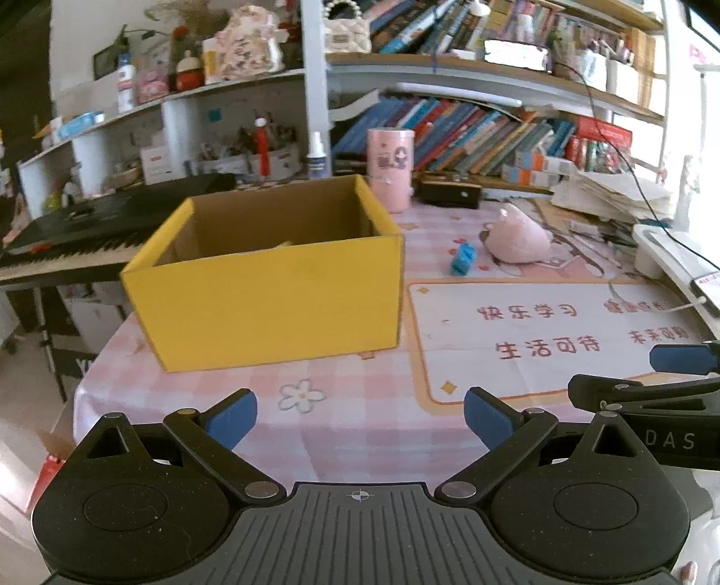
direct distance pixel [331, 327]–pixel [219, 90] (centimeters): 86.5
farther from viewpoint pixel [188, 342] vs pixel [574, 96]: pixel [574, 96]
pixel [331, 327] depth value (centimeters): 29.3
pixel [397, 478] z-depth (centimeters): 25.3
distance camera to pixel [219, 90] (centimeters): 74.1
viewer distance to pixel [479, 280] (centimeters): 42.1
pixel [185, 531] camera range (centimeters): 4.4
